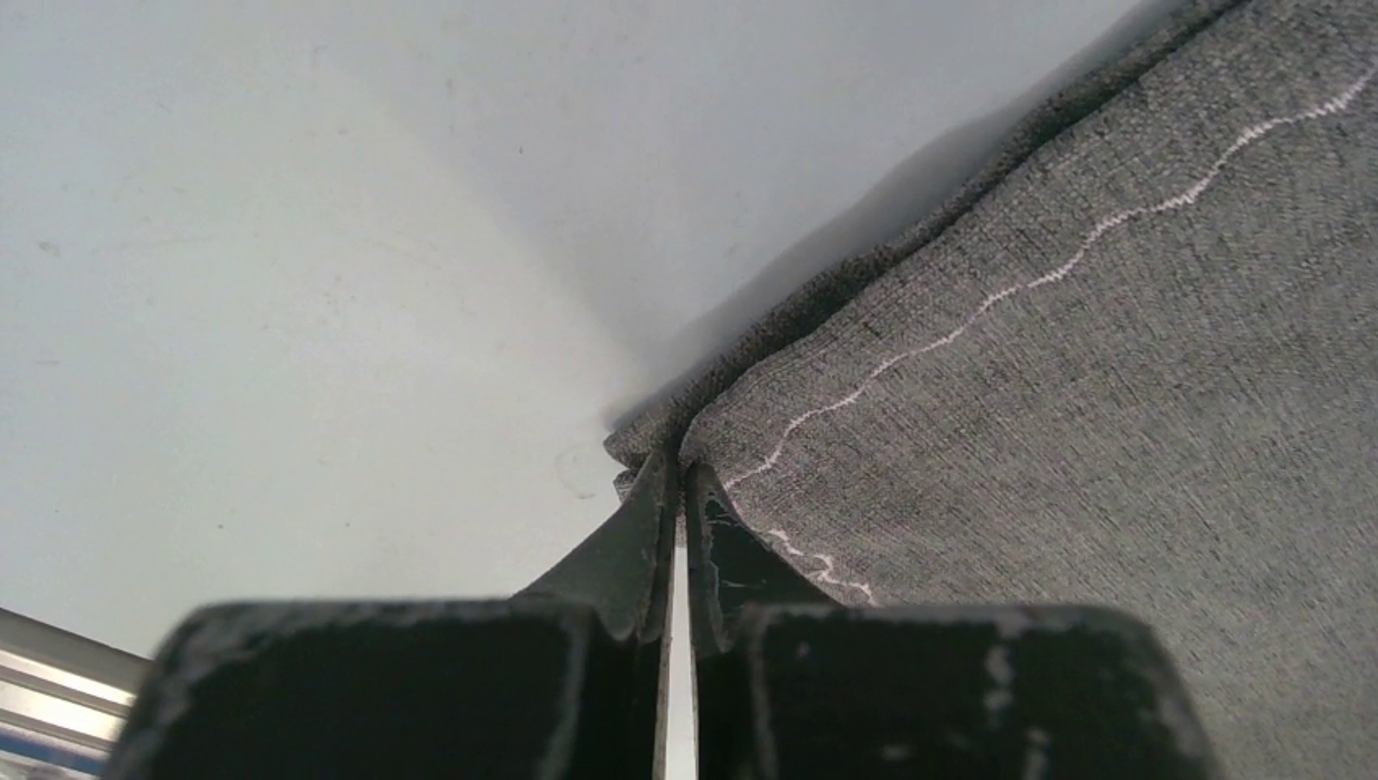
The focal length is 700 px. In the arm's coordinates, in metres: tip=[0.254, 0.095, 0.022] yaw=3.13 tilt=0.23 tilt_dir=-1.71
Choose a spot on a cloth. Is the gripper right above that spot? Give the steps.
Cloth: pixel (1065, 423)
Going straight down, the gripper lands at: (683, 442)
Error right in the picture: about 0.084 m
Error up in the picture: about 0.006 m
Picture right, in the arm's axes = (cos(yaw), sin(yaw)) = (cos(3.13), sin(3.13)) = (-1.000, 0.012)
Picture up, in the arm's axes = (-sin(yaw), cos(yaw)) = (-0.012, -1.000)
Move = error right * picture right + error up * picture up = 0.084 * (-1.000, 0.012) + 0.006 * (-0.012, -1.000) = (-0.084, -0.005) m
New position = tip + move = (0.254, 0.095) + (-0.084, -0.005) = (0.170, 0.090) m
Distance to move = sqrt((-0.084)^2 + (-0.005)^2) = 0.084 m
Lined up (within 0.02 m)? 0.084 >= 0.02, so no
